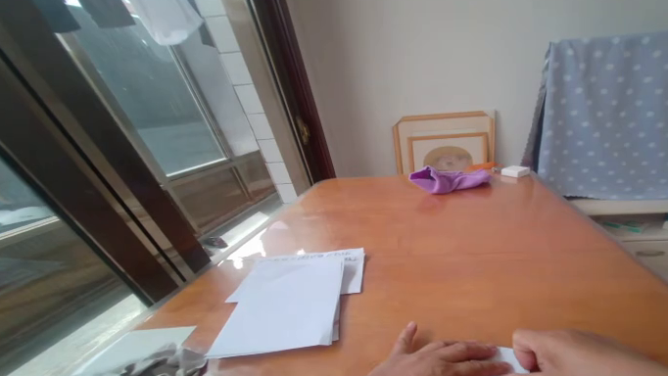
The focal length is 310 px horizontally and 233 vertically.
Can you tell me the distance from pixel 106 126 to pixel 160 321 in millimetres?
455

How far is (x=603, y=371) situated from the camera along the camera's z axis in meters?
0.172

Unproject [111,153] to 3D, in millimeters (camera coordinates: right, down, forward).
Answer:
(-381, -67, 700)

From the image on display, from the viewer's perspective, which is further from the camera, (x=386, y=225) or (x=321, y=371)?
(x=386, y=225)

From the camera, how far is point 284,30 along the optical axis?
133.1 cm

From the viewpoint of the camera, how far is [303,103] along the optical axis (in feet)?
4.647

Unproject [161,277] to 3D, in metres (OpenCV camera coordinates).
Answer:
(-0.352, 0.256, 0.723)

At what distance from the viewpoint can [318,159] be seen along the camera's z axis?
1.501 metres

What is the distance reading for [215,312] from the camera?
1.667ft

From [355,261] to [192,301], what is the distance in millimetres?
287

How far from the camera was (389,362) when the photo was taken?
0.274 meters

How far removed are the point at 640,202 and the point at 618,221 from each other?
14.0cm

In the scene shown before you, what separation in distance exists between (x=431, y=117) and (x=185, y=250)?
48.44 inches

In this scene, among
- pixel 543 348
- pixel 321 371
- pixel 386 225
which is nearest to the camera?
pixel 543 348

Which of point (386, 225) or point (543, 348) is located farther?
point (386, 225)

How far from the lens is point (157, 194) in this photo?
0.755 m

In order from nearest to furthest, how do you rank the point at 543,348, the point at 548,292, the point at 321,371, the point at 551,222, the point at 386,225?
the point at 543,348 → the point at 321,371 → the point at 548,292 → the point at 551,222 → the point at 386,225

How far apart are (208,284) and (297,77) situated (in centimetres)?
112.0

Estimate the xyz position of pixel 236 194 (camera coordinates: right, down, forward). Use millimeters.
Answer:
(-1011, 140, 3814)

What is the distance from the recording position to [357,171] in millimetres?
1741

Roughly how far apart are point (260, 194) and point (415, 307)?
3.635 metres

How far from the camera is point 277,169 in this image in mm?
1642
